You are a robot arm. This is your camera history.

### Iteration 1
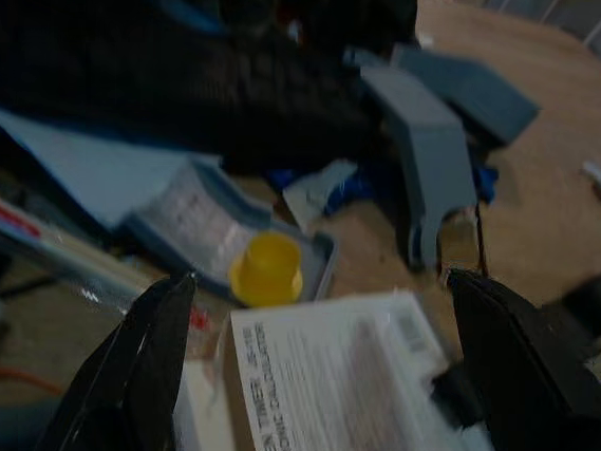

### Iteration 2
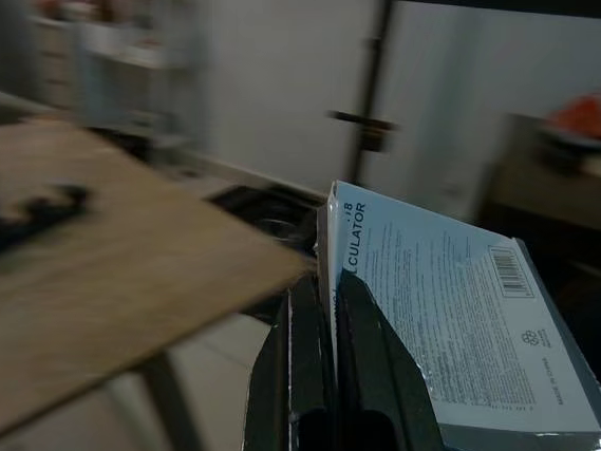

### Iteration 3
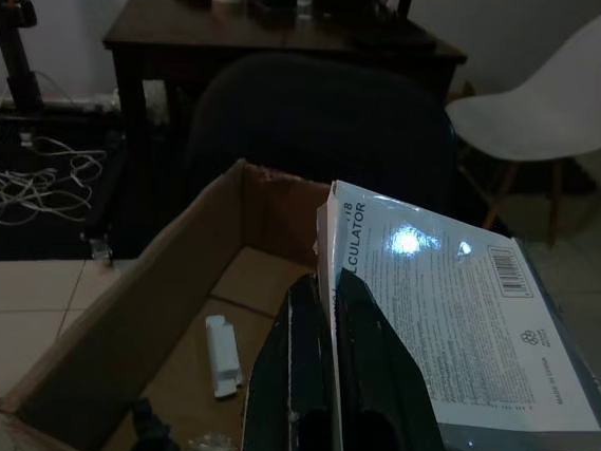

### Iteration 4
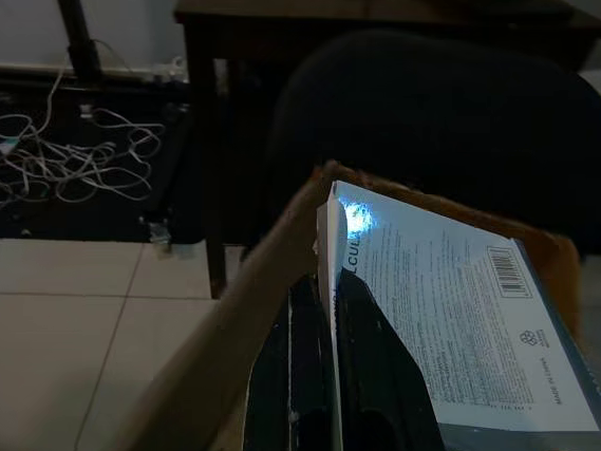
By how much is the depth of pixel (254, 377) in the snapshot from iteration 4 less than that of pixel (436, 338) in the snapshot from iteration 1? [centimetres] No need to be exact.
8 cm
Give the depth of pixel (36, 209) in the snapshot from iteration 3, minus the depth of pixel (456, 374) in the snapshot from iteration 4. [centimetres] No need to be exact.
120 cm
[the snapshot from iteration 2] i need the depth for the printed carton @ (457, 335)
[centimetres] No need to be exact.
about 13 cm
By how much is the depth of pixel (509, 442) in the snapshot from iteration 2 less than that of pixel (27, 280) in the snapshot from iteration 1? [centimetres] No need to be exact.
4 cm
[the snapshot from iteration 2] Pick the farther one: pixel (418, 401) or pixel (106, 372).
pixel (106, 372)
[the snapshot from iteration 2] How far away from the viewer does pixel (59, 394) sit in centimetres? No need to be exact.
about 27 cm
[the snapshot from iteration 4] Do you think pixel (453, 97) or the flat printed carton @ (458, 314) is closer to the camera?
the flat printed carton @ (458, 314)
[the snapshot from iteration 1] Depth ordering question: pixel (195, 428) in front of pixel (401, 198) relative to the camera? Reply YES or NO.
YES
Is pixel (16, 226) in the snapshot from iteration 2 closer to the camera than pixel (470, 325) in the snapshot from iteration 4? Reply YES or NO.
NO
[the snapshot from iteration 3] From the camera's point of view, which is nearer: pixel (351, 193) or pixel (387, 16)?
pixel (351, 193)
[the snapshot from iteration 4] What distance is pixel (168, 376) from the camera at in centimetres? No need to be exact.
about 33 cm
